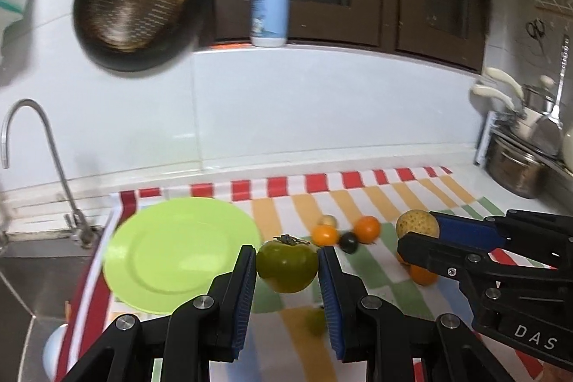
Q: Which direction, right or left, gets the green tomato at (x=286, y=261) over to the lime-green plate at (x=164, y=257)?
A: left
Q: To reach the lime-green plate at (x=164, y=257), which is stationary, would the green tomato at (x=286, y=261) move closer to the camera or farther from the camera?
A: farther
Q: Does the green tomato at (x=286, y=261) exceed the width that fits between gripper fingers opened to 1.4 cm?
A: Yes.
